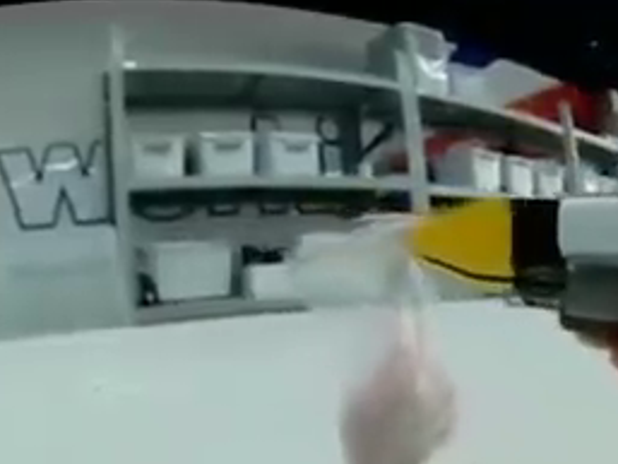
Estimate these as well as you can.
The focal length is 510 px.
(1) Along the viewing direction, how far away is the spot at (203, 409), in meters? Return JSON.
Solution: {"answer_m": 0.369}
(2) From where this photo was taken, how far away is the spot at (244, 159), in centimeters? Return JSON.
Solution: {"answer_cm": 246.1}
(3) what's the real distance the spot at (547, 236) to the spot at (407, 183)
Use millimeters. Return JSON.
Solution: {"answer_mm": 2593}
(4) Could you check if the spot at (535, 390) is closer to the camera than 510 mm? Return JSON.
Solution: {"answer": true}
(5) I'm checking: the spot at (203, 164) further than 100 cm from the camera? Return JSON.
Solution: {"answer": true}
